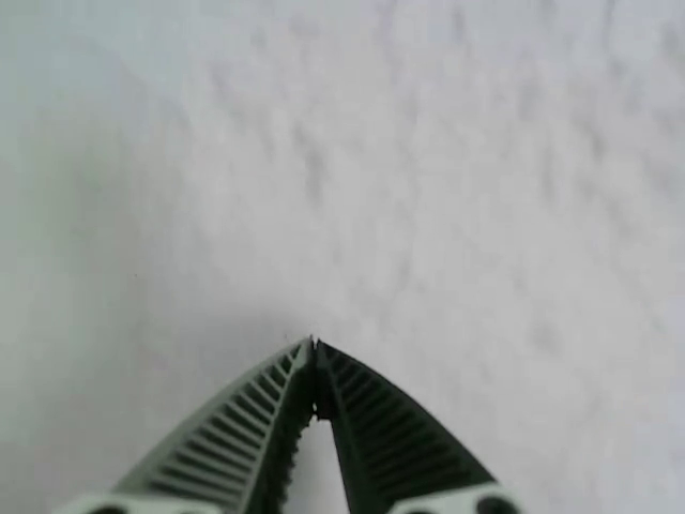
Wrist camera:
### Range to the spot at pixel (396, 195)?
Roughly 5 inches.

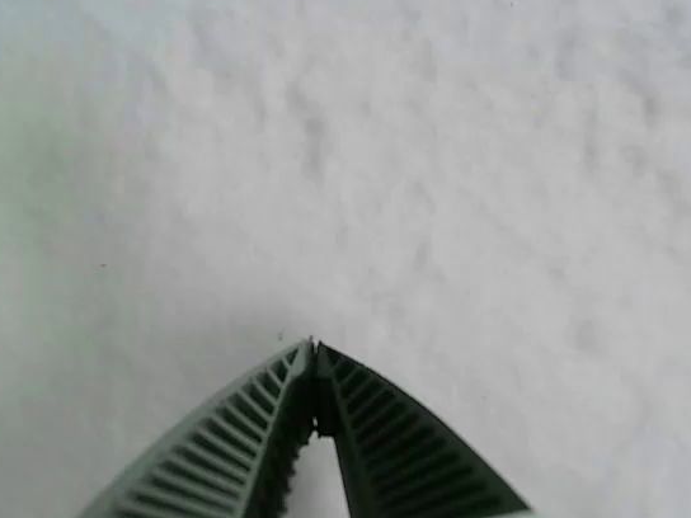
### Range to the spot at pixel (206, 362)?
Roughly 5 inches.

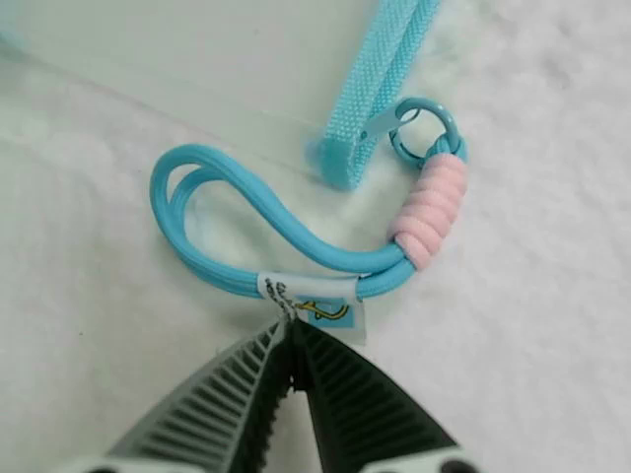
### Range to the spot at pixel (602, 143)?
Roughly 5 inches.

